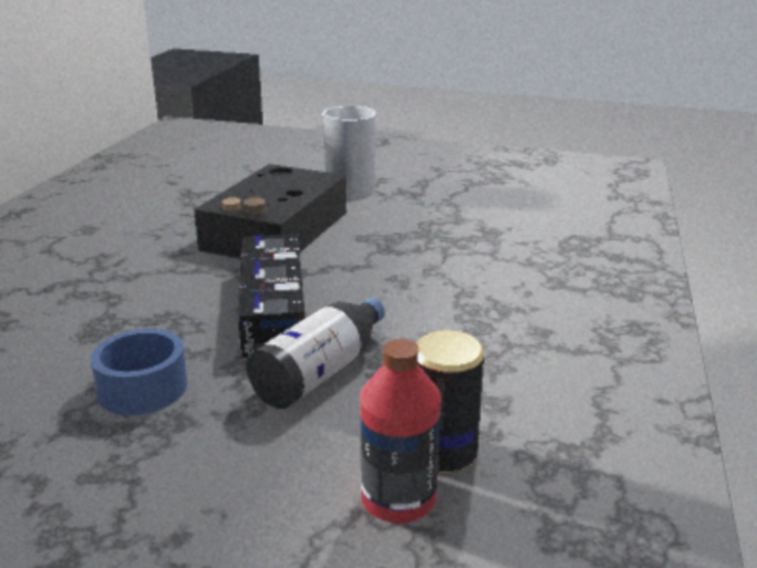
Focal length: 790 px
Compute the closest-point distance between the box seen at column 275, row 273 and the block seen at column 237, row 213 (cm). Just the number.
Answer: 1
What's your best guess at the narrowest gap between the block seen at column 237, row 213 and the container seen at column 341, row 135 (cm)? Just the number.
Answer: 5
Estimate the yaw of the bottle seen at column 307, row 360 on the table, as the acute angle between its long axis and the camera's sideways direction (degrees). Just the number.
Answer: 54
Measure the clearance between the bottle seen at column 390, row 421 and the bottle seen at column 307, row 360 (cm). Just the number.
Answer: 12
